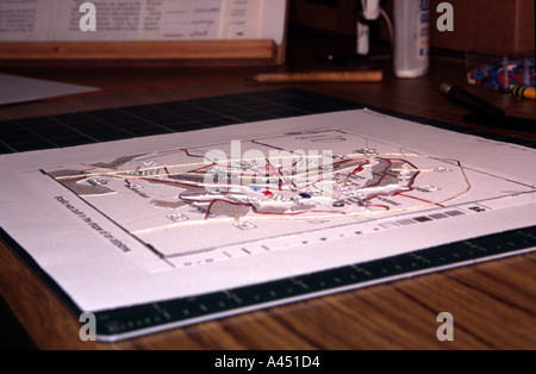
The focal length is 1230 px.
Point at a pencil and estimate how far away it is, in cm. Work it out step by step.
Position in the image: (319, 76)
Endpoints: (251, 78), (382, 75)
Span in the image = √((382 - 251)² + (78 - 75)²) = 131 px
Real span ≈ 17.0 cm
Depth = focal length × real span / span in the image = 1230 × 17.0 / 131 = 159.6 cm
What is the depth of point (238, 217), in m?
1.037
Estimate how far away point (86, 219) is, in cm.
104.4
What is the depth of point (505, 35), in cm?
170.7
